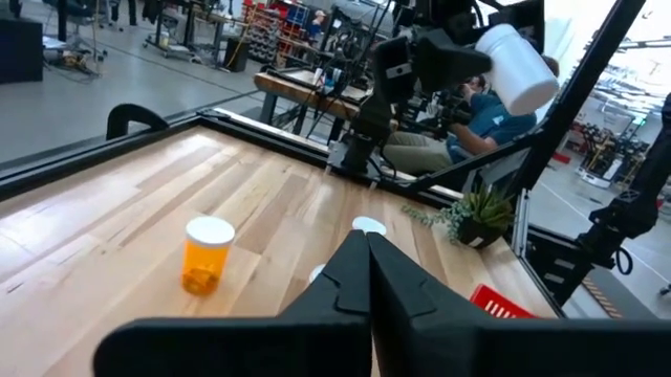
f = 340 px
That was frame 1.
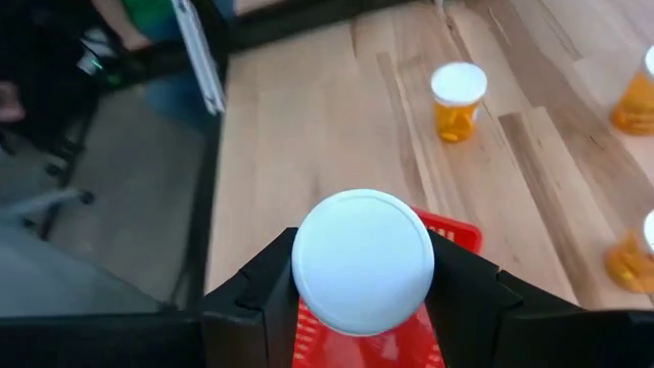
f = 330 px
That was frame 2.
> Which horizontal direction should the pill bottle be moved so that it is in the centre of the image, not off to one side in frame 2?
left
